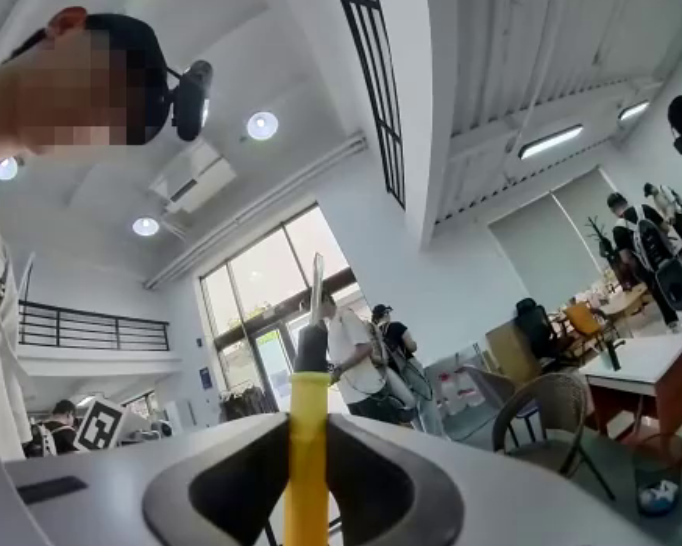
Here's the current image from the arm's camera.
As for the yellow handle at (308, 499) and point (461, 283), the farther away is point (461, 283).
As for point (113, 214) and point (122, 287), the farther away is point (122, 287).
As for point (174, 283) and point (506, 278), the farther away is point (174, 283).
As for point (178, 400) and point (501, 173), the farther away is point (178, 400).
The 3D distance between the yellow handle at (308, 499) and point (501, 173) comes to 4.64 meters.
